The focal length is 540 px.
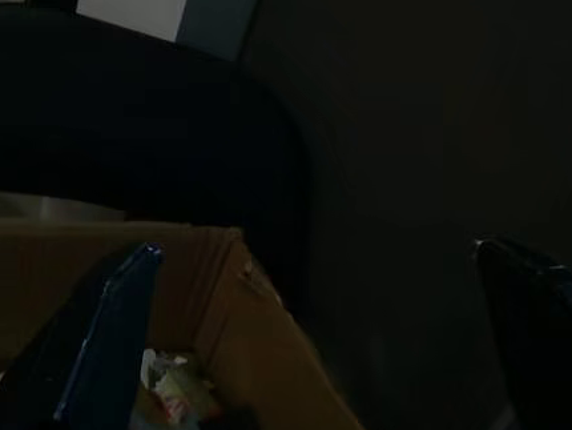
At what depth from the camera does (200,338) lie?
65.8 cm

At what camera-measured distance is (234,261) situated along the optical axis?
0.603m

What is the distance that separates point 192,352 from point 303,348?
0.201 meters

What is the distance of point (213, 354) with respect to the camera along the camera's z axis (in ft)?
2.068

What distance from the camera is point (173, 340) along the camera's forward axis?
653 mm

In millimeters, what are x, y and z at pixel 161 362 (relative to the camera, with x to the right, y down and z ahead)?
(-138, 163, 608)

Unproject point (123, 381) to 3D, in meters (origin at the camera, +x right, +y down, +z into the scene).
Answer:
(-0.026, 0.026, 0.087)

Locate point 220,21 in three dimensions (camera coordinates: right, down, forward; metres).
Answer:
(-0.082, -0.241, 0.662)

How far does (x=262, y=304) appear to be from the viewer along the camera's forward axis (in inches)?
22.13

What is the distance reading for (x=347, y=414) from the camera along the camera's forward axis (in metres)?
0.459

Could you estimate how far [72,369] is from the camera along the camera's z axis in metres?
0.072

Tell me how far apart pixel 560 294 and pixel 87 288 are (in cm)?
7.5

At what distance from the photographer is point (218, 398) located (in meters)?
0.610

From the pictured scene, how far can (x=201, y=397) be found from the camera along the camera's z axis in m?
0.593
